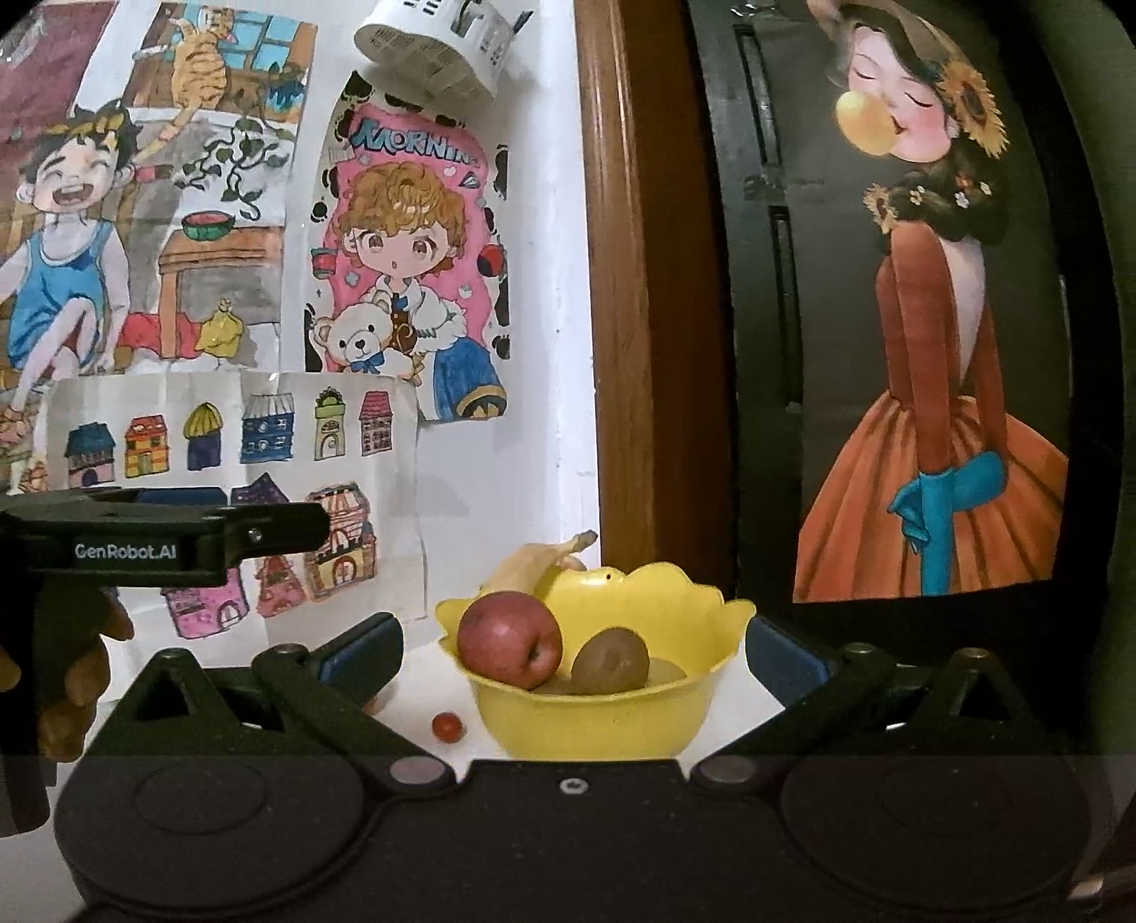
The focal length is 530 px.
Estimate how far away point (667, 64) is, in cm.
62.2
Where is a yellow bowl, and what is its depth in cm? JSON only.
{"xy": [684, 620], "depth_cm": 41.6}
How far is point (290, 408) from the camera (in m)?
0.424
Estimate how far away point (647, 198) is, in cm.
59.0
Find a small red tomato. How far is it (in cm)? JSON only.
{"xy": [447, 725], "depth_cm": 36.7}
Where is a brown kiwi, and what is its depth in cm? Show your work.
Location: (613, 662)
Edge pixels: (574, 661), (650, 661)
Apparent size = 650 - 574 = 76 px
Actual size ≈ 4.6 cm
Distance from the camera = focal length × actual size / apparent size = 530 × 4.6 / 76 = 32.1 cm
